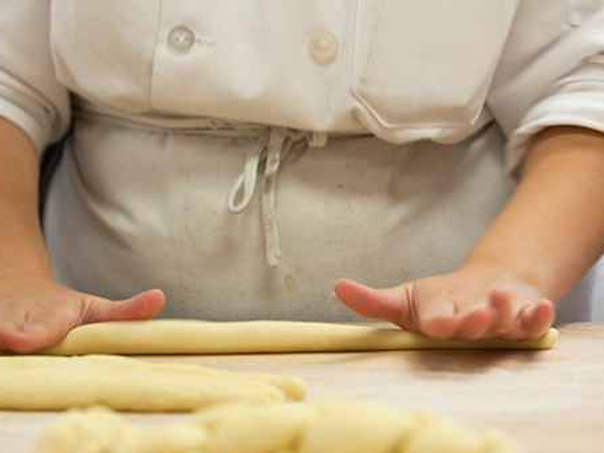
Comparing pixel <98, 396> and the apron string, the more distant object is the apron string.
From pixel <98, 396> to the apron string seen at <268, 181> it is 35.2 centimeters.
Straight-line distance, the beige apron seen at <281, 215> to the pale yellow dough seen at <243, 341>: 17.1 centimeters.
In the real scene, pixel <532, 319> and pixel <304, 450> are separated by 34.3 centimeters, point to point.
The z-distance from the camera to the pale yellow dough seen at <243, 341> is 119.8 centimeters.
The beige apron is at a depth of 133.5 centimeters.
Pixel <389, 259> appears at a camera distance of 135.3 centimeters.
